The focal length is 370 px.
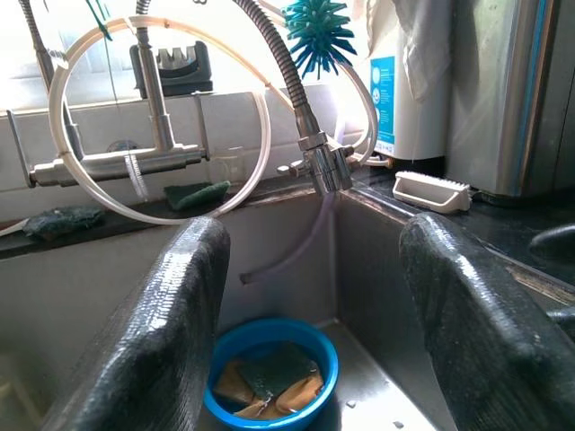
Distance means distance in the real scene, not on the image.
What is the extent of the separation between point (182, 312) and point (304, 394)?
0.38 m

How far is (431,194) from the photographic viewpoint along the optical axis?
0.35 metres

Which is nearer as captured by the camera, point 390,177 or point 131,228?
point 131,228

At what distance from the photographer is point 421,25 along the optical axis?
0.35m

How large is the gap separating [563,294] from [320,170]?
18.4cm

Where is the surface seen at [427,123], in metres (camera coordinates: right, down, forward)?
(0.150, -0.100, 0.390)

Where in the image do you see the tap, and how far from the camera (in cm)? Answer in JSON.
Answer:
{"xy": [319, 166], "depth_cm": 29.2}

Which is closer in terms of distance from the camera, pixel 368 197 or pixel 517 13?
pixel 517 13

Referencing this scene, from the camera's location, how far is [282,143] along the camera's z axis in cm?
47.8

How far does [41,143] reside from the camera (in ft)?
1.23

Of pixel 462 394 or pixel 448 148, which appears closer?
pixel 462 394

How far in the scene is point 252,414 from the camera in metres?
0.38

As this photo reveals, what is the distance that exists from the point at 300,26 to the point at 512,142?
21.5 centimetres

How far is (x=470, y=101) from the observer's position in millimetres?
349

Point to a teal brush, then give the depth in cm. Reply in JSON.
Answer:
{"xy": [319, 30], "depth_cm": 29.0}

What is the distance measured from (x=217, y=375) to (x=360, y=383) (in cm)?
17.2

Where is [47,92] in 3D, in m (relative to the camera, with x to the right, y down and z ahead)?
(-0.241, -0.122, 0.351)

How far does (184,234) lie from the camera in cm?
8.5

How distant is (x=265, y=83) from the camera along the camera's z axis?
394 millimetres
